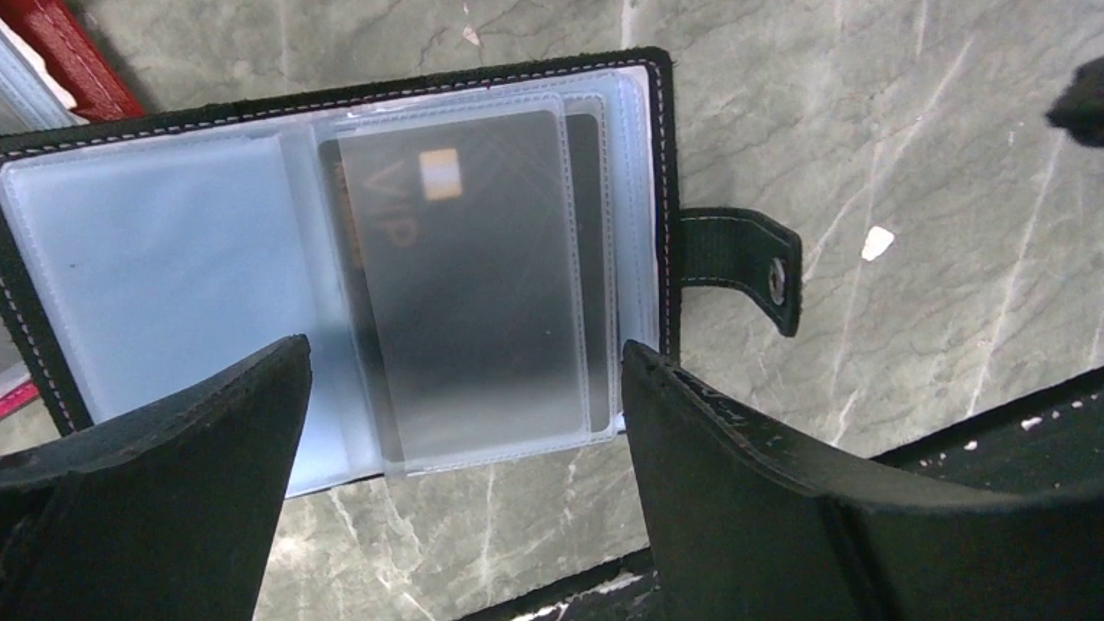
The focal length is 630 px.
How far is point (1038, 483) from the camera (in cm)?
21.0
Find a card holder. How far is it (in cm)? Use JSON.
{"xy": [425, 220], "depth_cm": 14.4}
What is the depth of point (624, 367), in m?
0.143
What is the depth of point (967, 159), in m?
0.168
